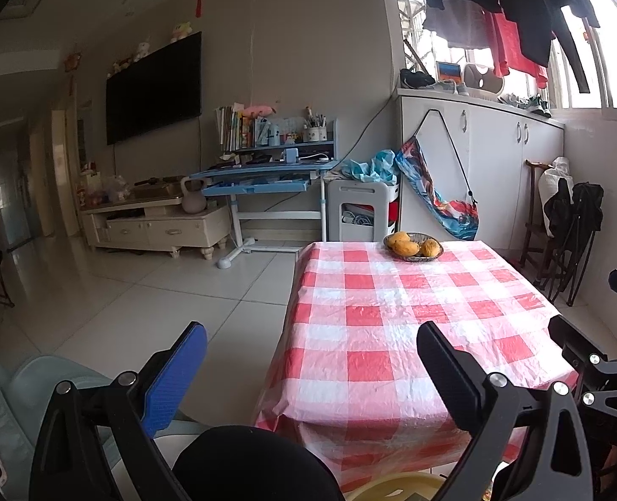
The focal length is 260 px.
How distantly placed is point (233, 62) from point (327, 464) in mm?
2002

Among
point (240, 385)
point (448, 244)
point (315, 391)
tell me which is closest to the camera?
point (315, 391)

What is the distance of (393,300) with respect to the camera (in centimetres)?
42.1

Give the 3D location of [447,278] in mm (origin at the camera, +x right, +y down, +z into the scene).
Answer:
(279, 56, 471)

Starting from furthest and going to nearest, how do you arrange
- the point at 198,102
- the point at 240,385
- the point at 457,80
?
the point at 198,102, the point at 457,80, the point at 240,385

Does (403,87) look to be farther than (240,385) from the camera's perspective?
Yes

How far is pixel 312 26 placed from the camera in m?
1.22

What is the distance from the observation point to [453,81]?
1082 millimetres

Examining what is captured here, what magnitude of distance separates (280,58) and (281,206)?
3.314ft

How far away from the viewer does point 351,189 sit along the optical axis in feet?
4.44

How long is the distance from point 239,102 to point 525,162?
1866mm

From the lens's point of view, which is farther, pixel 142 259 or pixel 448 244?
pixel 142 259

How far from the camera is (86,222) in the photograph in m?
1.80

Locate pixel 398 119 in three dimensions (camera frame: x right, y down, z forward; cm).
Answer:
(50.4, -73.6, 128.1)

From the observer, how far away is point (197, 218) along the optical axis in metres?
1.48

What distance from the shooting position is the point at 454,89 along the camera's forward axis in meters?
1.09

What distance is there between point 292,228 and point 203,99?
115.0 centimetres

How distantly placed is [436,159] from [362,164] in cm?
41.6

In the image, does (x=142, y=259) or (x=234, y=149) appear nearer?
(x=234, y=149)

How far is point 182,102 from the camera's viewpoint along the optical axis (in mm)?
1519

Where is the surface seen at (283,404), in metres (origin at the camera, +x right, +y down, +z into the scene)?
(-0.026, 0.163, 0.242)

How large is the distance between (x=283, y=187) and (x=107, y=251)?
1867mm

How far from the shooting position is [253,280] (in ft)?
4.43
